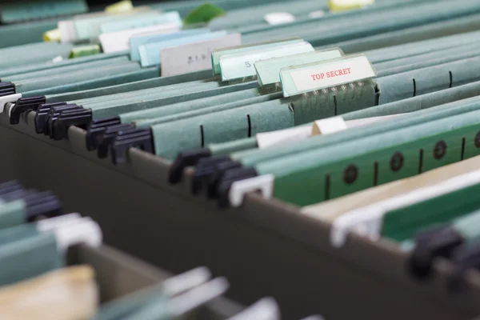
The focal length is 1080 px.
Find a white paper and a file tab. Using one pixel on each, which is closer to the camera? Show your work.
White paper: pixel (194, 54), depth ≈ 68.8 cm
File tab: pixel (326, 74), depth ≈ 60.3 cm
Compare the depths: 60.3 < 68.8
Answer: file tab
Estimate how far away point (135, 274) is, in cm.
45.0
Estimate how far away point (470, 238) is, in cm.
45.2
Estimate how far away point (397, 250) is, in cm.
45.2
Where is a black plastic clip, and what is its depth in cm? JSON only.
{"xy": [432, 249], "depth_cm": 44.5}
